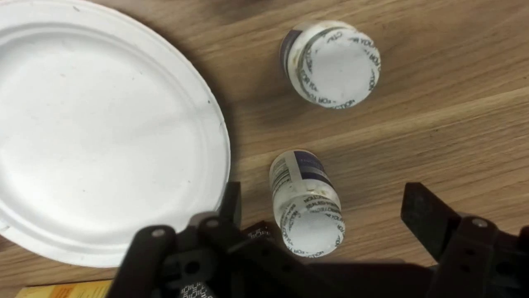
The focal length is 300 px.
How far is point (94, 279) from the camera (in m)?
0.30
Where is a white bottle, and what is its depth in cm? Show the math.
Position in the image: (307, 208)
Edge pixels: (274, 212), (336, 194)
Size in the image = √((336 - 274)² + (212 - 194)²) = 65 px
True size ≈ 4.4 cm
Depth = focal length × true size / size in the image = 300 × 4.4 / 65 = 20.3 cm
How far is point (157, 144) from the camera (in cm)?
24.6
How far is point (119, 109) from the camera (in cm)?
23.4
